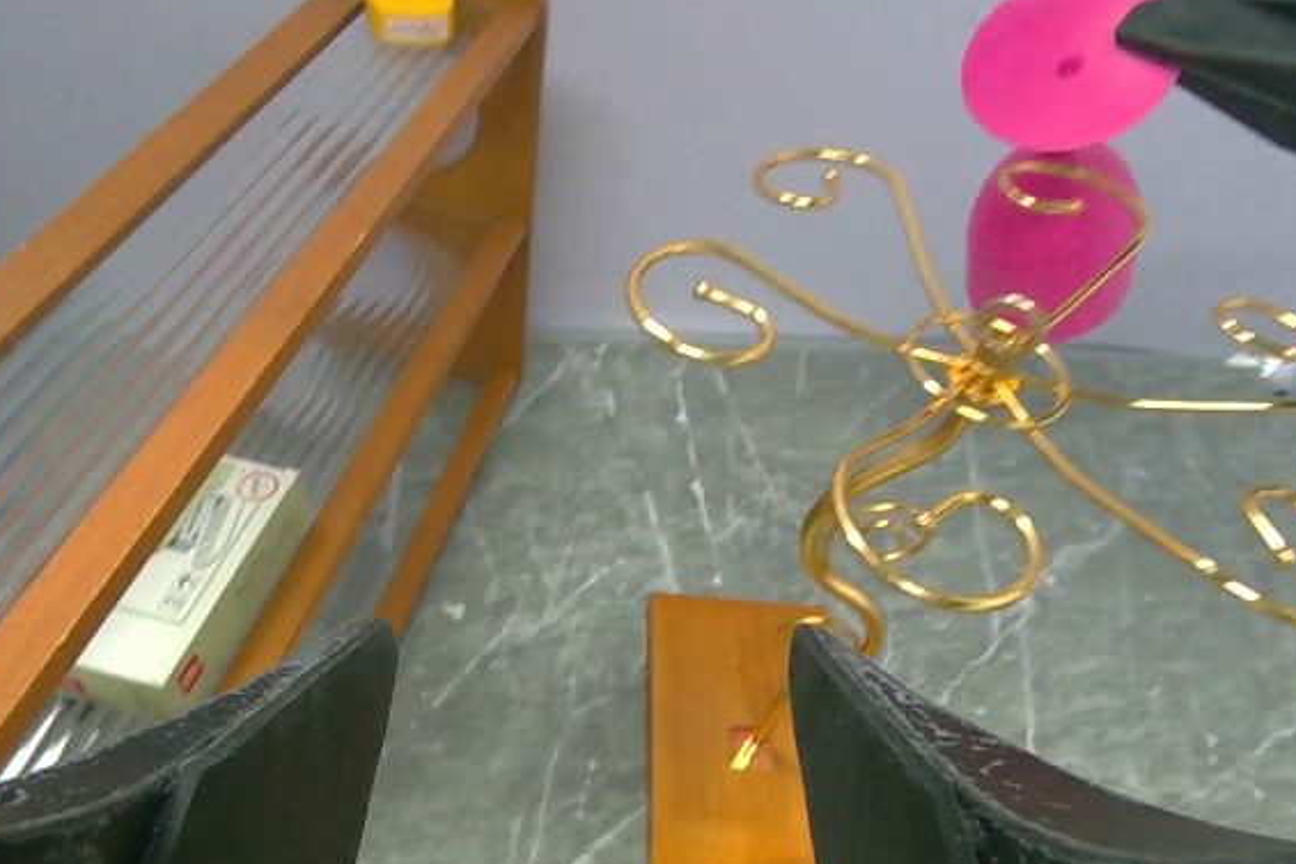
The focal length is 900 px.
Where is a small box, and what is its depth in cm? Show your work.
Pixel: (159, 654)
Edges: (124, 707), (290, 470)
Size in the image = sqrt((290 - 124)^2 + (707 - 470)^2) = 289 px
Real size: about 11.6 cm
Distance = focal length * real size / size in the image = 900 * 11.6 / 289 = 36.1 cm
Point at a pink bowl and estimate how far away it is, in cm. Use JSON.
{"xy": [1051, 85], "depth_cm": 33.2}
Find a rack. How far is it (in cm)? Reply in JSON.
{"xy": [205, 257], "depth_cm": 33.8}
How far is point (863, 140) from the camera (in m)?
0.67
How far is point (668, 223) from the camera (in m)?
0.72
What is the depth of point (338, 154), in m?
0.38
